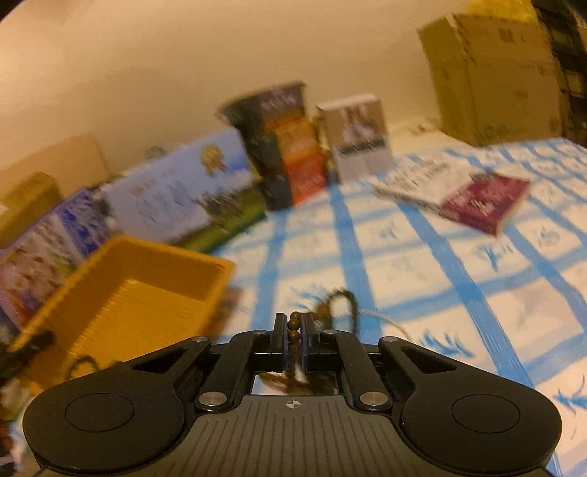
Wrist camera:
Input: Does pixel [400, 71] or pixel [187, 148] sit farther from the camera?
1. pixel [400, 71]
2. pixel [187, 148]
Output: 1
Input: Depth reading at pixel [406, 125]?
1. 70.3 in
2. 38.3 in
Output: 2
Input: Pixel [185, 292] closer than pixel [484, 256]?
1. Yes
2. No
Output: 2
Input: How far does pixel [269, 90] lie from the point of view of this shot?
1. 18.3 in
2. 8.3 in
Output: 1
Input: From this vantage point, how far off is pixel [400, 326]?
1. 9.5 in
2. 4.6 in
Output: 1
